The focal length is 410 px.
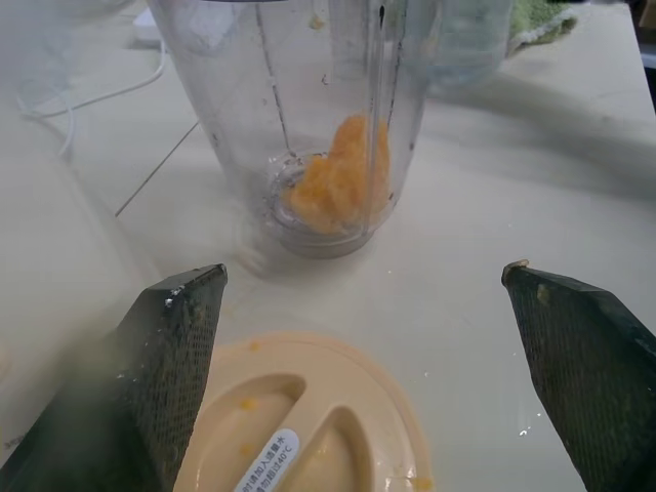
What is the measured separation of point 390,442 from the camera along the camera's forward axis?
17.0cm

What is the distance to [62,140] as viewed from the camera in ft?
1.179

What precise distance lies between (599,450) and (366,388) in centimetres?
12.7

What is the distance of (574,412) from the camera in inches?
2.85

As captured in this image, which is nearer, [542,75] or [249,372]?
[249,372]

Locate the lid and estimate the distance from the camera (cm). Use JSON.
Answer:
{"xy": [308, 420], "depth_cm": 17.2}

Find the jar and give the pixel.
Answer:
(308, 101)

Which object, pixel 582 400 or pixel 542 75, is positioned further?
pixel 542 75

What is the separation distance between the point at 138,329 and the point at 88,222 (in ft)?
0.466

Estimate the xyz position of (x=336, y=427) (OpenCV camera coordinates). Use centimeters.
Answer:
(0.4, 7.9, 17.5)

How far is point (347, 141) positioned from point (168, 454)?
0.474 feet

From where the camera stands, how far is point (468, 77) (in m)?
0.385

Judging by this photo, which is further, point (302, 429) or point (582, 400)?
point (302, 429)

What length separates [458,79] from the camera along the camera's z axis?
0.383 m

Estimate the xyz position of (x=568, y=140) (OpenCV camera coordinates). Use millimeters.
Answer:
(193, -85, 318)

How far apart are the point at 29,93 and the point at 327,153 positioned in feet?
1.262

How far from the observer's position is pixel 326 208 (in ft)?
0.693

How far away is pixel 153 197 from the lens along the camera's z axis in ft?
0.998

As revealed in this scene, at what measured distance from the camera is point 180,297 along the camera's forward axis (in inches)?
2.84
